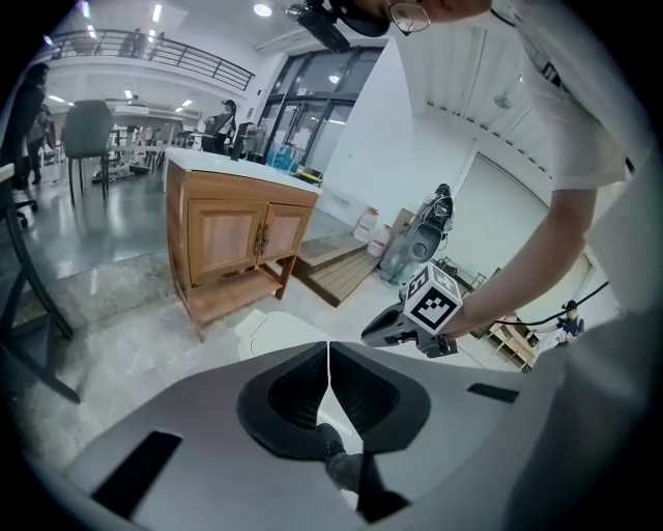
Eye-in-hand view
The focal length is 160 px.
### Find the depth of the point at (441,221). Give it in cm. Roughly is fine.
131cm.

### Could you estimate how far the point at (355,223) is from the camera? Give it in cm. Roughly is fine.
278cm.

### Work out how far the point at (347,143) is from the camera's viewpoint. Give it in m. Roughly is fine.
2.53m.

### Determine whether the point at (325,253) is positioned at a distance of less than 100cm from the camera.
No.

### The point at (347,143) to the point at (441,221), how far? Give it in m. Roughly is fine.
2.39m.

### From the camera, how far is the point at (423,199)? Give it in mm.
2226mm.

